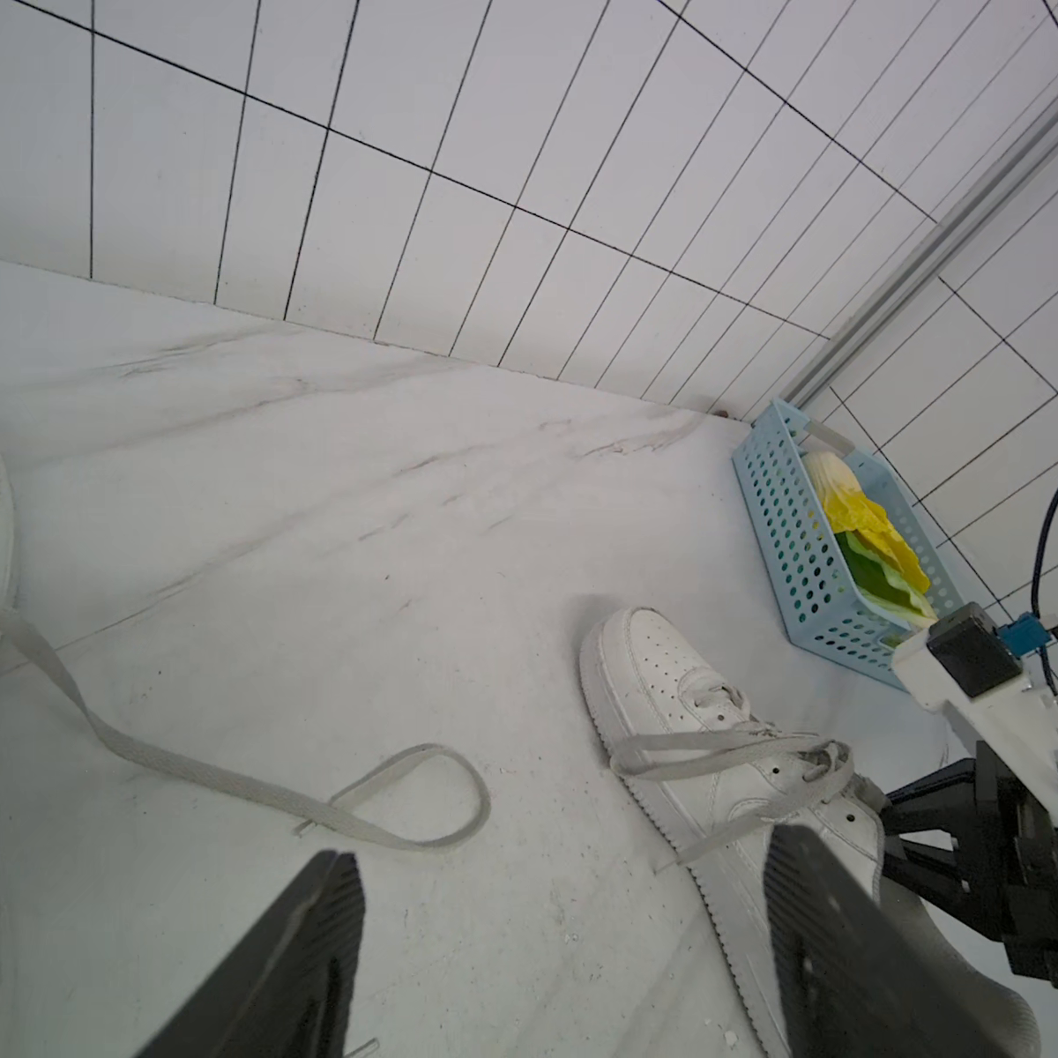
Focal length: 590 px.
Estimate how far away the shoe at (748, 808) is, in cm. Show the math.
Real span: about 11.2 cm
Endpoints: (673, 849), (850, 754)
Span in the image = sqrt((850 - 673)^2 + (849 - 754)^2) = 201 px
Distance from the camera = focal length * real span / span in the image = 590 * 11.2 / 201 = 32.9 cm
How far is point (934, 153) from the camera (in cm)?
58.9
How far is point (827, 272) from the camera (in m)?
0.669
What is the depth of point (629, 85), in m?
0.444
